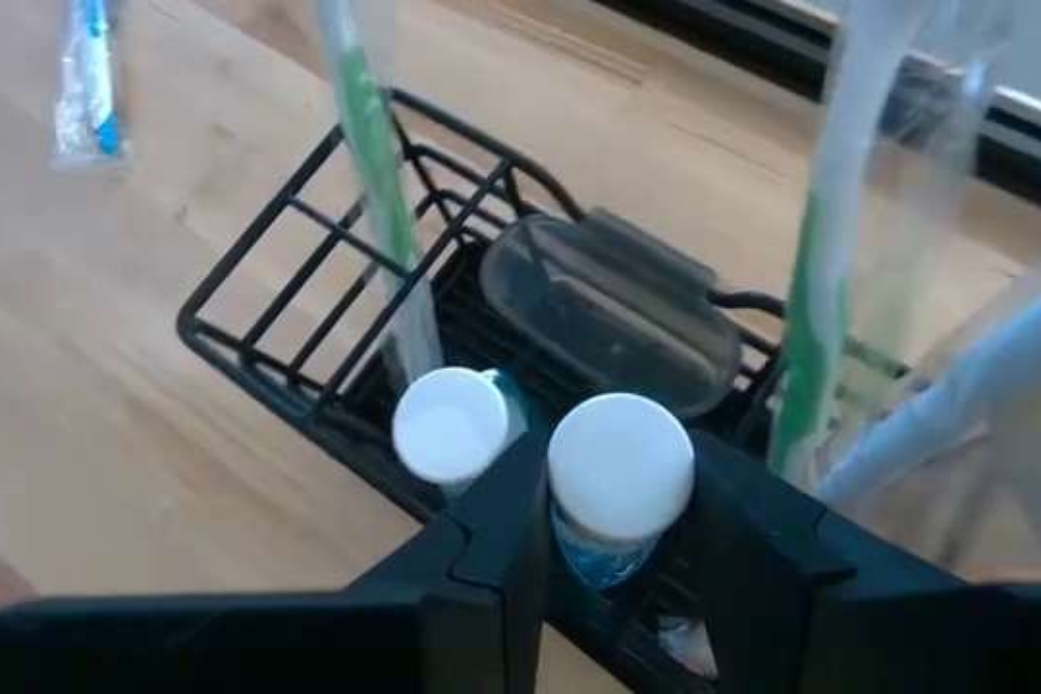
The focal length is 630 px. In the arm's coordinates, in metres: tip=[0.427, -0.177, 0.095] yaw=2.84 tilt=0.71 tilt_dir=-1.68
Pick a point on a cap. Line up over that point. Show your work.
Cap: pixel (612, 517)
Spot straight below the gripper: (622, 451)
Gap right in the picture ≈ -0.001 m
Gap up in the picture ≈ -0.012 m
Picture right, in the arm's axes = (cos(yaw), sin(yaw)) = (cos(2.84), sin(2.84)) = (-0.955, 0.297)
Picture up, in the arm's axes = (-sin(yaw), cos(yaw)) = (-0.297, -0.955)
Move = gap right × picture right + gap up × picture up = -0.001 × (-0.955, 0.297) + (-0.012) × (-0.297, -0.955) = (0.005, 0.011) m
Target = tip + move = (0.427, -0.177) + (0.005, 0.011) = (0.432, -0.166) m
Distance to move = √(0.005² + 0.011²) = 0.012 m
Lined up to begin with (within 0.02 m)? 0.012 < 0.02, so yes
